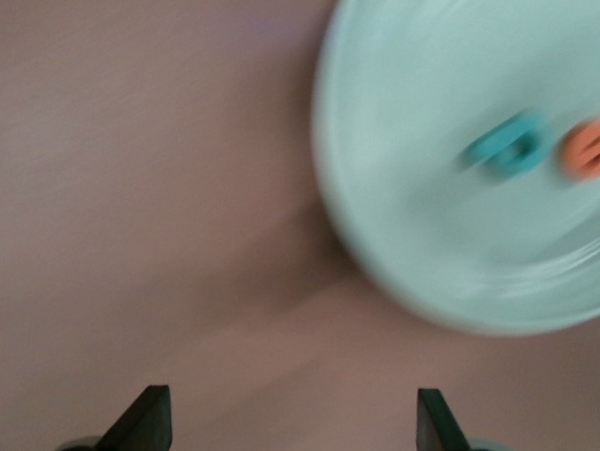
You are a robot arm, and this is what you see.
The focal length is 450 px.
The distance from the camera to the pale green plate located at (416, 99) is 0.19 m.
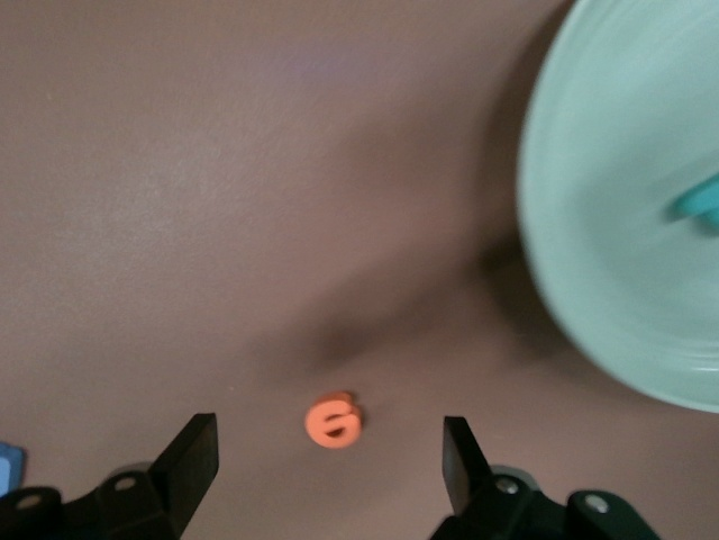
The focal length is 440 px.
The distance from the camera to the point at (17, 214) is 0.19 m.
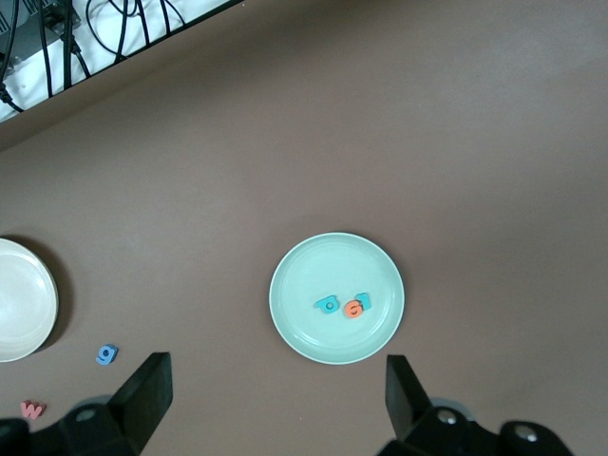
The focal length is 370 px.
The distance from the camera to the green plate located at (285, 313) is 0.56 m.
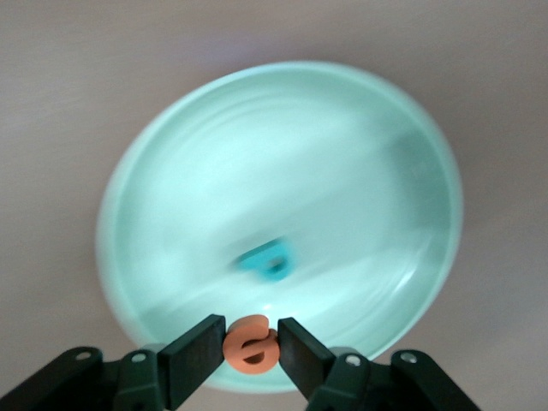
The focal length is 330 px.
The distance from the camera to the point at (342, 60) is 0.18 m.
